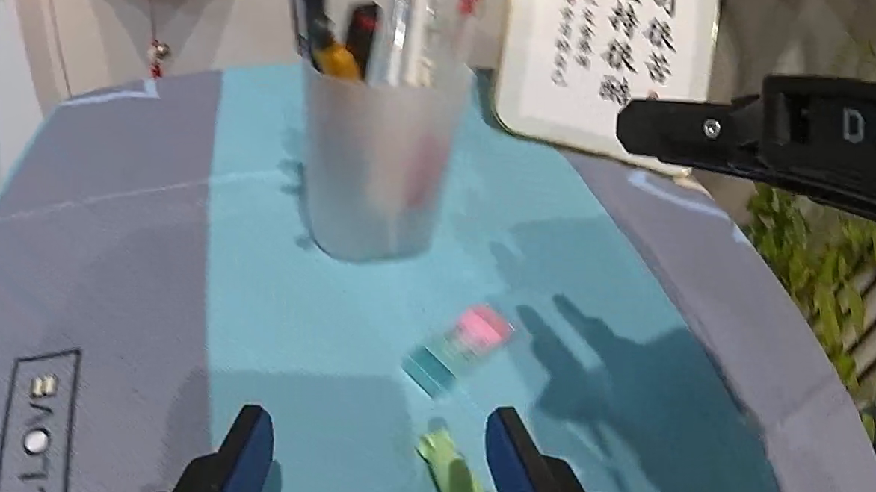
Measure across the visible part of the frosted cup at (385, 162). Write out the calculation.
Actual size ≈ 6.5 cm
Endpoints: (304, 162), (448, 163)
Size in the image = √((448 - 304)² + (163 - 162)²) = 144 px
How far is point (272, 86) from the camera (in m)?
0.350
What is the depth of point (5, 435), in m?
0.139
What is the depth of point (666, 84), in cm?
29.9
